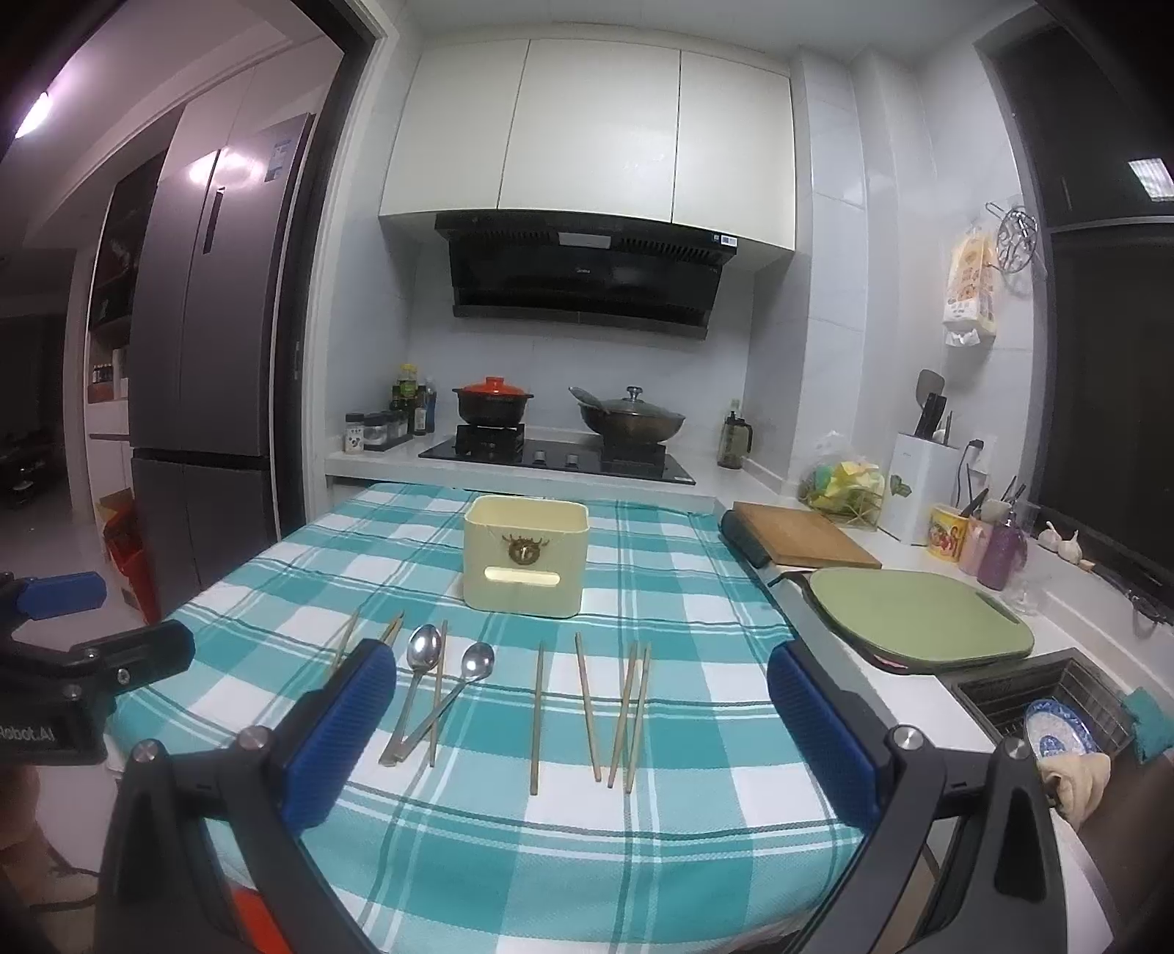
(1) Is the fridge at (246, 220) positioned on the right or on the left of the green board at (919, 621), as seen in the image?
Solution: left
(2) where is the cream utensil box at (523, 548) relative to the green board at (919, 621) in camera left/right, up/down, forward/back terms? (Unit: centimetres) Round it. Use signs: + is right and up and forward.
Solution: (-53, 10, 8)
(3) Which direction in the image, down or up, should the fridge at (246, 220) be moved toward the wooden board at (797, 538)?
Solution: down
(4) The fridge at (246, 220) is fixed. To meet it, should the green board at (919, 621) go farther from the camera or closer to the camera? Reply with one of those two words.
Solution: farther
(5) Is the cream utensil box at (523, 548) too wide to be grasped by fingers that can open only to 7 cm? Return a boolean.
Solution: True
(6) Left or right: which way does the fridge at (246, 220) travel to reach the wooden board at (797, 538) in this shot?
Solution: right
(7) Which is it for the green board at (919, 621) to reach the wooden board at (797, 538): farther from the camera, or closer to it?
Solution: farther
